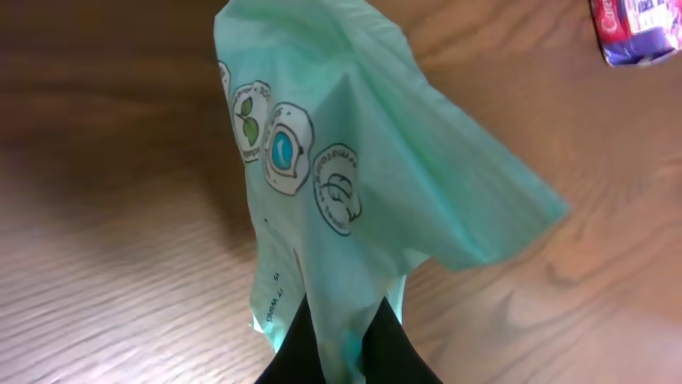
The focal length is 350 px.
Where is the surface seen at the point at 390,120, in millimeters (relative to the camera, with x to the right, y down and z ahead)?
(12, -16, 81)

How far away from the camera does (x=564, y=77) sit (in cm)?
31.9

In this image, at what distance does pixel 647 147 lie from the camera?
0.39 metres

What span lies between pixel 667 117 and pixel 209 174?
0.54 m

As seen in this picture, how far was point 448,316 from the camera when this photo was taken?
0.24 m

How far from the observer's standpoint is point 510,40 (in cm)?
28.4

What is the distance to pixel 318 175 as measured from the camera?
8.2cm

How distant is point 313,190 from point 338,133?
1.5 cm

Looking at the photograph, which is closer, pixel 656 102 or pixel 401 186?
pixel 401 186

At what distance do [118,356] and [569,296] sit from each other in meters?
0.34

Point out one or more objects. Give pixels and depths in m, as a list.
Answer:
- pale green packet (352, 160): 0.082 m

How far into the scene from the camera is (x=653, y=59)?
0.32 m

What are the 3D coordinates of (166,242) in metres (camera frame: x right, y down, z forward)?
(-0.078, 0.024, 0.157)

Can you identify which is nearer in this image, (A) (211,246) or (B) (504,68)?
(A) (211,246)

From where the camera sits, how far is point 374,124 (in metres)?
0.08

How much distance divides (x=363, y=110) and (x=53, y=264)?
0.462 feet

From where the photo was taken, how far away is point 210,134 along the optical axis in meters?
0.17

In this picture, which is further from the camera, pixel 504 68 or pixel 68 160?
pixel 504 68
